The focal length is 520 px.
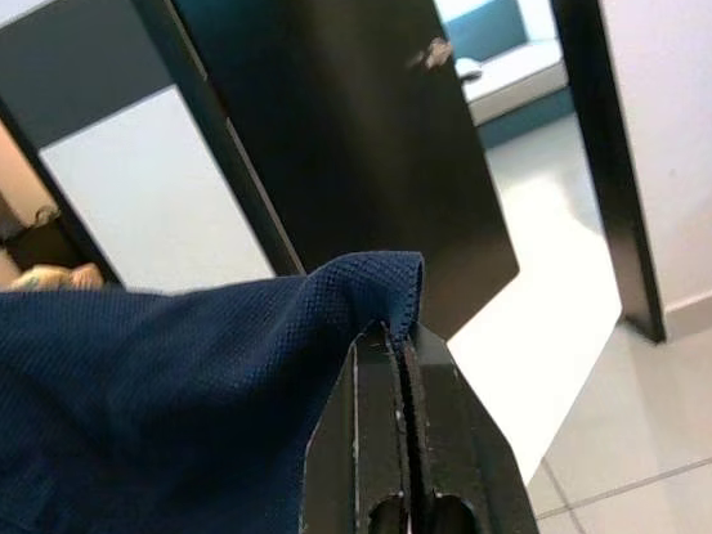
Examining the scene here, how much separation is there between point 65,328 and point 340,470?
0.260 feet

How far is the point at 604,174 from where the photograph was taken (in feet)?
3.660

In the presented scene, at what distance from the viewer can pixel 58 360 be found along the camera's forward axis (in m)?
0.112

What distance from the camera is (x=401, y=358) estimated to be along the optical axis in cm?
8.6

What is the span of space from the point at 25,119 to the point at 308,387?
1.060 metres

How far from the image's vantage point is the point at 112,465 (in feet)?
0.386

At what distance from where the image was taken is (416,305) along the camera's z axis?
96mm

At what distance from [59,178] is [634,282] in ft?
4.045

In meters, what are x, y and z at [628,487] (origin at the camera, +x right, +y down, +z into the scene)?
(0.491, 0.396, 0.939)

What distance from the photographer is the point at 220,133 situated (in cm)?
101.1

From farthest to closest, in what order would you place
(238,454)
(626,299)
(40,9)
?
(626,299) > (40,9) > (238,454)

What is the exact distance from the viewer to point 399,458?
6.9cm

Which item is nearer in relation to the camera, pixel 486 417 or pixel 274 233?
pixel 486 417

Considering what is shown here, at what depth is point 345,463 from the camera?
69mm

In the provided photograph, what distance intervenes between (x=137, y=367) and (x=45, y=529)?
0.044m

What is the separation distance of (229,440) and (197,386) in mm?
14

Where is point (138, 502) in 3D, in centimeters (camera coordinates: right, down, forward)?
(-5.1, 5.5, 12.0)

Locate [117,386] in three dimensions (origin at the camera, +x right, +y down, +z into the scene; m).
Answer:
(-0.053, 0.027, 0.115)

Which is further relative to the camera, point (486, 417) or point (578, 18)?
point (578, 18)

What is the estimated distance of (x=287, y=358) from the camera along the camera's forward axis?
4.07 inches

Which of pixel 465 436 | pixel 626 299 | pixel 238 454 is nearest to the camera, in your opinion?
pixel 465 436

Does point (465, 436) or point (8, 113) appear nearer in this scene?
point (465, 436)
